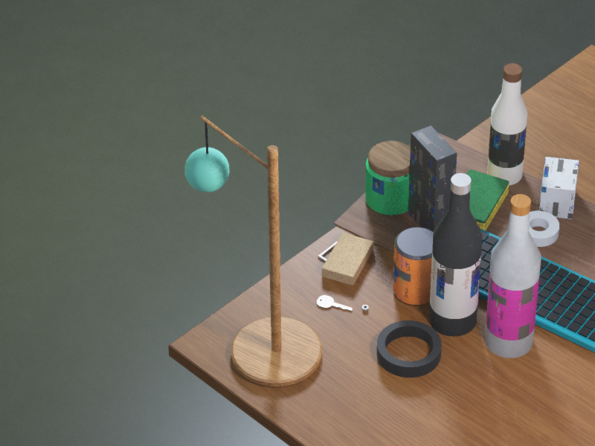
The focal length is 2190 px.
Query: How far back from the lens is the bottle at (508, 128)?
Result: That's 3.64 metres.
Query: depth of the box at (558, 186)
Result: Its depth is about 3.62 metres.
Query: Estimate the real-world distance between the box at (558, 186) and the bottle at (508, 128).
Result: Estimated: 0.13 metres.
Query: Is the spot at pixel (32, 276) less than 8 metres out from the lens? Return a boolean.
Result: true
Query: What's the spatial distance between the spot at pixel (424, 230) and the spot at pixel (116, 258)?
Result: Somewhere around 1.34 metres.
